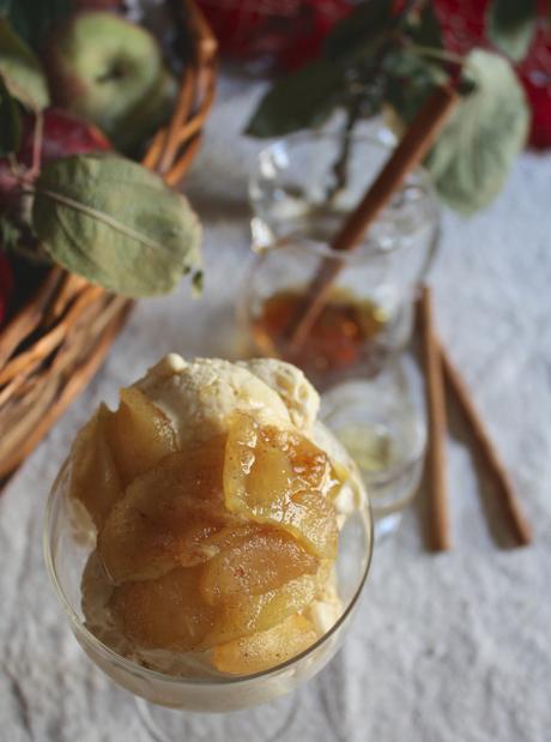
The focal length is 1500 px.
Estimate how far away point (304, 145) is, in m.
0.651
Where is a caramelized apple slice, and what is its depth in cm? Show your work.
Pixel: (280, 483)
Edge pixels: (230, 427), (335, 553)
Size in pixels = sqrt((335 - 230)^2 + (553 - 427)^2) = 164 px
True size ≈ 4.9 cm
Distance from the camera = focal length * true size / size in pixels = 1500 * 4.9 / 164 = 44.8 cm
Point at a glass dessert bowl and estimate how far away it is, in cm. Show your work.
Pixel: (210, 568)
Edge pixels: (183, 707), (238, 365)
Size in pixels = sqrt((238 - 183)^2 + (707 - 365)^2) = 346 px
True size ≈ 10.3 cm
Distance from the camera = focal length * true size / size in pixels = 1500 * 10.3 / 346 = 44.7 cm
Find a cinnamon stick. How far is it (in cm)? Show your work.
Pixel: (434, 426)
Edge pixels: (427, 287), (441, 550)
Size in pixels = sqrt((441 - 427)^2 + (550 - 287)^2) = 263 px
True size ≈ 10.5 cm
Distance from the camera = focal length * true size / size in pixels = 1500 * 10.5 / 263 = 59.9 cm
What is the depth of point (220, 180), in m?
0.668
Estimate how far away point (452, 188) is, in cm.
62.4
